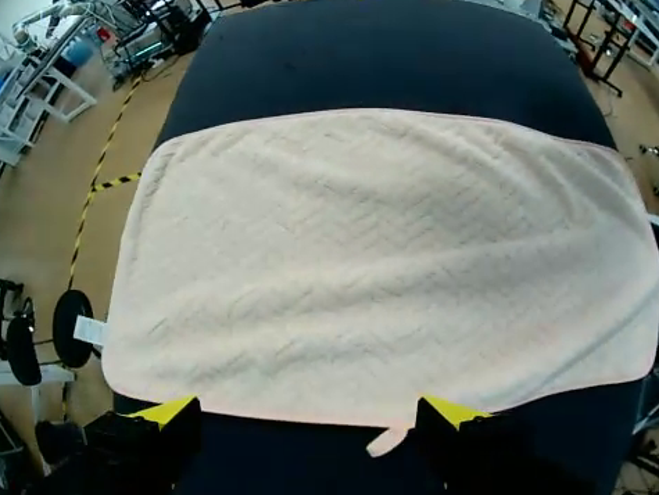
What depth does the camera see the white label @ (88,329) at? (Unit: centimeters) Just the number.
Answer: 26.0
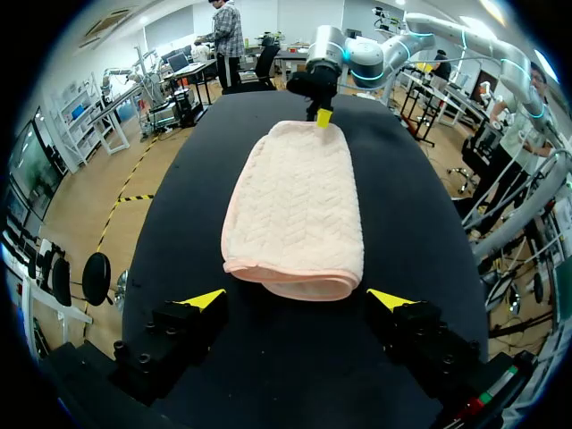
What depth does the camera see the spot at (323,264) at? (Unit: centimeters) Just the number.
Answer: 19.9
